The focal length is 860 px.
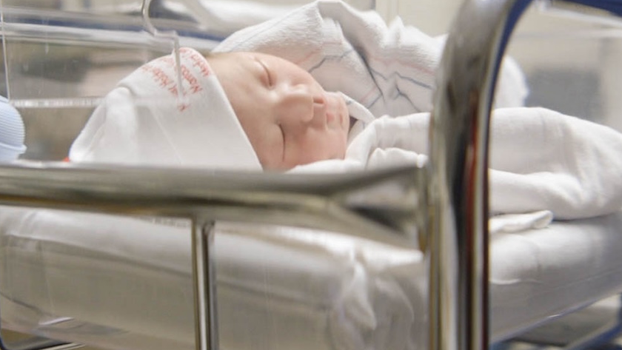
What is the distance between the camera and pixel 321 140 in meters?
0.59

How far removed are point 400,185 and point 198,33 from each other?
1.10ft

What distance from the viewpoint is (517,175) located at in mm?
614

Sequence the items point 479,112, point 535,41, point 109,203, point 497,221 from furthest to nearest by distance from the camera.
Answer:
point 535,41
point 497,221
point 109,203
point 479,112

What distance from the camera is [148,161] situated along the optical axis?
56 cm

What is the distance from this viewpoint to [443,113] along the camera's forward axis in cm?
37

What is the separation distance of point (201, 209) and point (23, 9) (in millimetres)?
274

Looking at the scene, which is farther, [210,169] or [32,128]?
[32,128]

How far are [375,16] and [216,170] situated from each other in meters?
0.17

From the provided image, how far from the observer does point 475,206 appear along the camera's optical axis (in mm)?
369

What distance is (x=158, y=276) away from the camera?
49 cm

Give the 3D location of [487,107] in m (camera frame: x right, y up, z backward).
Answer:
(0.08, 0.03, -0.37)

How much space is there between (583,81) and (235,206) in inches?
17.9

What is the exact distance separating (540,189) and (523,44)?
17cm

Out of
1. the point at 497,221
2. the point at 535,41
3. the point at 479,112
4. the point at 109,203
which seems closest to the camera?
the point at 479,112

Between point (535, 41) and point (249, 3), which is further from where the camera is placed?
point (535, 41)

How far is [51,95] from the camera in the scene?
0.61m

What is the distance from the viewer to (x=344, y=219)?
38 cm

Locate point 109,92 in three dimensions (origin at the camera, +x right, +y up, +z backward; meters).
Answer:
(-0.14, 0.06, -0.60)

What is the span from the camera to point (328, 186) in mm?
382

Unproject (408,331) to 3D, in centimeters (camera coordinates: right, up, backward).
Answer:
(5, -8, -43)

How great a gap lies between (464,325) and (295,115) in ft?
0.82

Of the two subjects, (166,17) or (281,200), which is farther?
(166,17)
